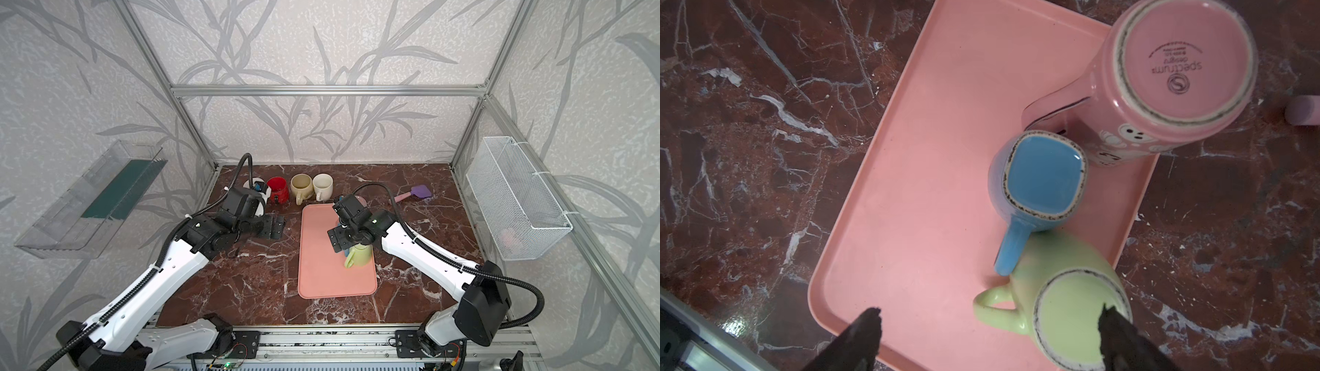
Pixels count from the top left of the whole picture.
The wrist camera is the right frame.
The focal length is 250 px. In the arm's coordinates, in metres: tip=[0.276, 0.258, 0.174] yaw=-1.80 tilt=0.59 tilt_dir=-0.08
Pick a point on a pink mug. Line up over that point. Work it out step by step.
Pink mug: pixel (1183, 58)
Spot straight below the gripper: (997, 262)
Gap right in the picture ≈ 0.113 m
Gap up in the picture ≈ 0.119 m
Picture right, in the arm's axes = (cos(yaw), sin(yaw)) = (cos(-1.80), sin(-1.80)) = (-0.227, -0.974)
Picture up, in the arm's axes = (-sin(yaw), cos(yaw)) = (0.974, -0.227)
Move = gap right * picture right + gap up * picture up = 0.113 * (-0.227, -0.974) + 0.119 * (0.974, -0.227) = (0.090, -0.137) m
Target = tip + move = (0.276, 0.258) + (0.090, -0.137) = (0.366, 0.121) m
Distance to move = sqrt(0.090^2 + (-0.137)^2) = 0.164 m
Lined up before the move (within 0.02 m)? 0.164 >= 0.02, so no
